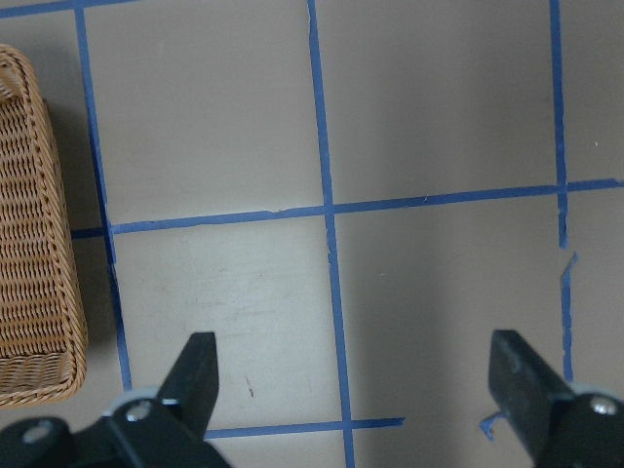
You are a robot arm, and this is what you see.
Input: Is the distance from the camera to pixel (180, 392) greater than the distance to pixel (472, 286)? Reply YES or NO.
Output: NO.
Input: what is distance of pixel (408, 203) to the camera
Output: 47.2 centimetres.
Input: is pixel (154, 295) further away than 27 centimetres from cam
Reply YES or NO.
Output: YES.
